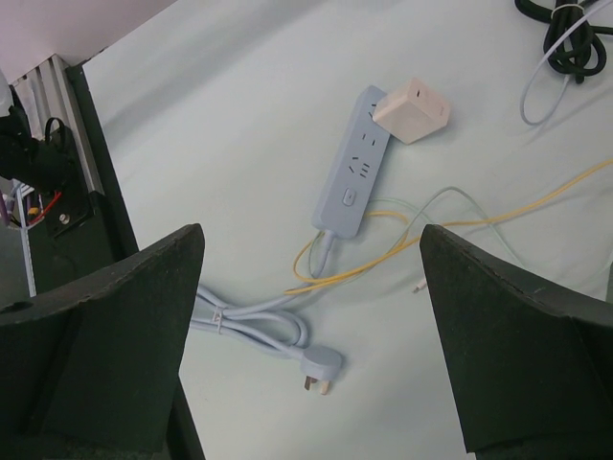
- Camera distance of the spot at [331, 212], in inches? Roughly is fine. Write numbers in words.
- Sixteen inches.
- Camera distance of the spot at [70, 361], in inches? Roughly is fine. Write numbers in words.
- Three inches.
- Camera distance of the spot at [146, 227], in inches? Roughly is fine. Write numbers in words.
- Nineteen inches.
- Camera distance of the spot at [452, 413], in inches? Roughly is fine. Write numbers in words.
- Twelve inches.
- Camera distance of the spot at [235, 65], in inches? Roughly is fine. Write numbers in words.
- Twenty-three inches.
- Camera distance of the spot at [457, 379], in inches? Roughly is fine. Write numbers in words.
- Five inches.
